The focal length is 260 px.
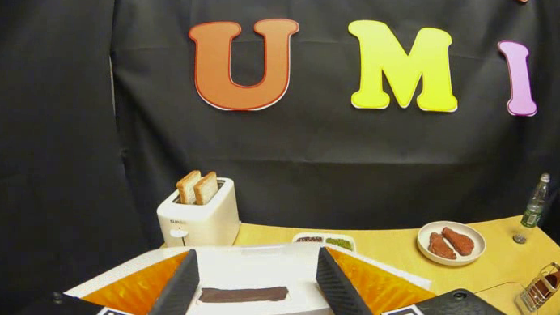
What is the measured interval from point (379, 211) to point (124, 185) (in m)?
0.823

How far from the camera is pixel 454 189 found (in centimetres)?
74.2

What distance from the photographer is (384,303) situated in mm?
88

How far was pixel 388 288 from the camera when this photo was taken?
10.0 centimetres

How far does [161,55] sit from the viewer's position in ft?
2.169

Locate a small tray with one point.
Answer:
(324, 239)

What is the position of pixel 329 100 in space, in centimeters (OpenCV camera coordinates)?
(14.4, -18.3, 71.1)

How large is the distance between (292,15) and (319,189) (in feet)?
1.971

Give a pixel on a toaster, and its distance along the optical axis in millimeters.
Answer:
[198,216], 449 millimeters

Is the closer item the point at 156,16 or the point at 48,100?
the point at 48,100

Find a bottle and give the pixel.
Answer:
[534, 200]

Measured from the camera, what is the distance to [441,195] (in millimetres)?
751

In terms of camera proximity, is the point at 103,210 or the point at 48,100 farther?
the point at 103,210

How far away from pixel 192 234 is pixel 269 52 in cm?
57.0

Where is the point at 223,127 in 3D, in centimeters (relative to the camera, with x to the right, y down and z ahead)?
(-16.5, -9.9, 73.7)

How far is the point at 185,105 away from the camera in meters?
0.714

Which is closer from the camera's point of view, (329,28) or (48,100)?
(48,100)

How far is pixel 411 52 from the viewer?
2.132ft

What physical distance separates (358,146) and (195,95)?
1.676 ft

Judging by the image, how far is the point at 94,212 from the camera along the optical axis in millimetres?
594
